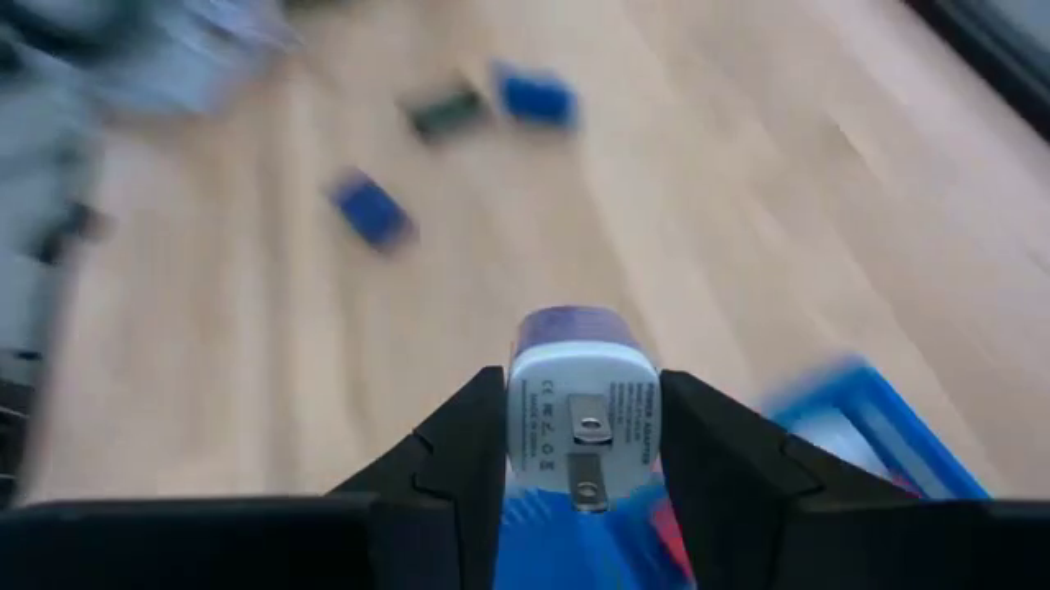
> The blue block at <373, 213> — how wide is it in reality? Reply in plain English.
The blue block at <373, 213>: about 4 cm.
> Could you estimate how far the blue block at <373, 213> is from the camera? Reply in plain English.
I'd say 39 cm.
